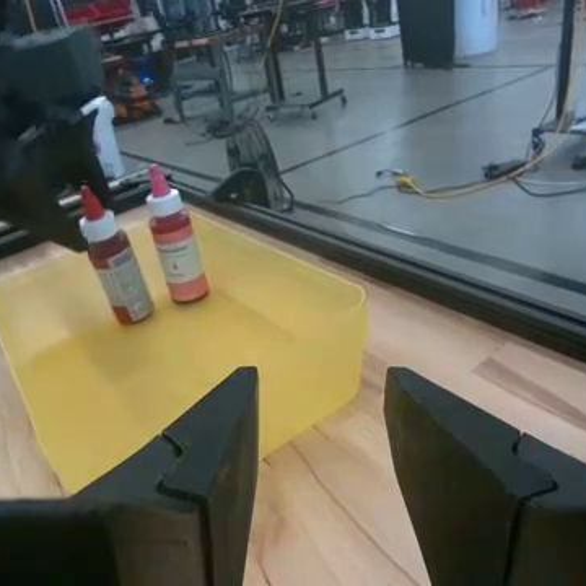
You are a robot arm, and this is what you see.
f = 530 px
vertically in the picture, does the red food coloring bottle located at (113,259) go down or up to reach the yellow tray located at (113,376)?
down
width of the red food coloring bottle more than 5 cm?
No
